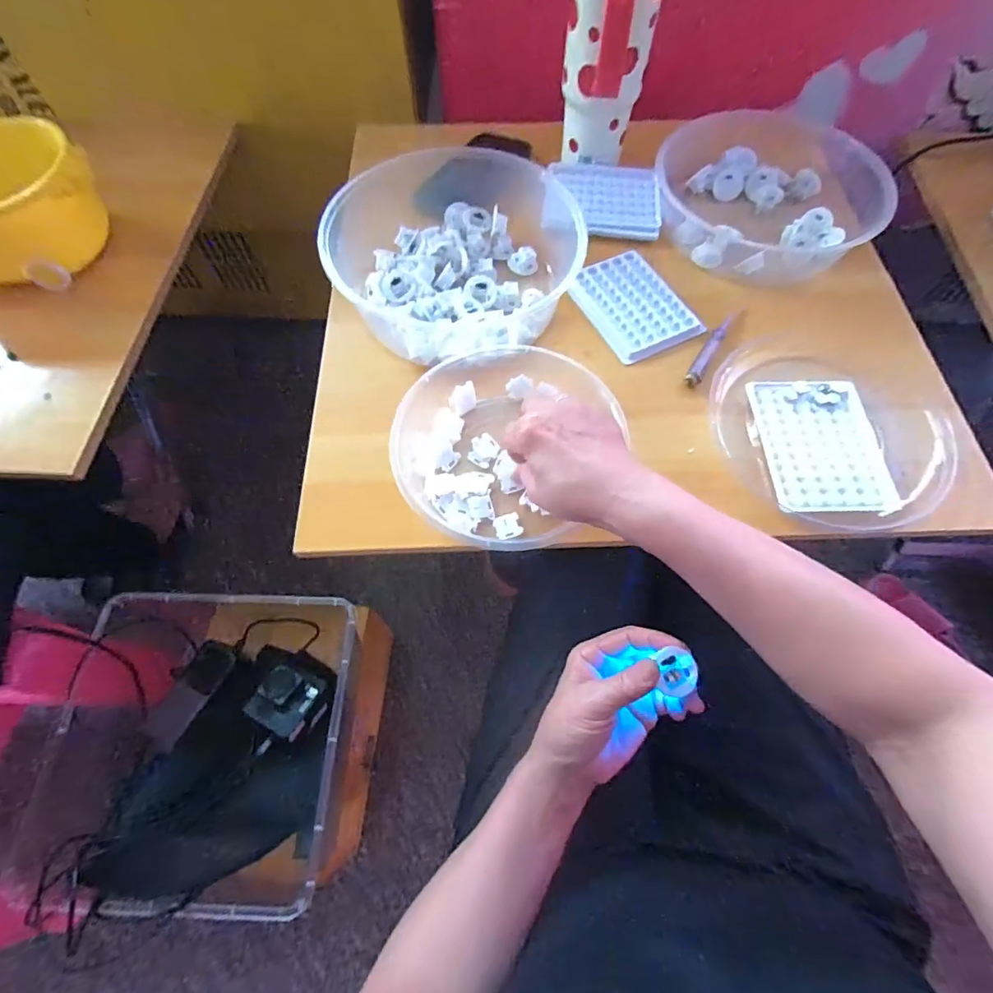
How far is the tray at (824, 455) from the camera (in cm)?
43.8
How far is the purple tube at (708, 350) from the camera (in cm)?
49.0
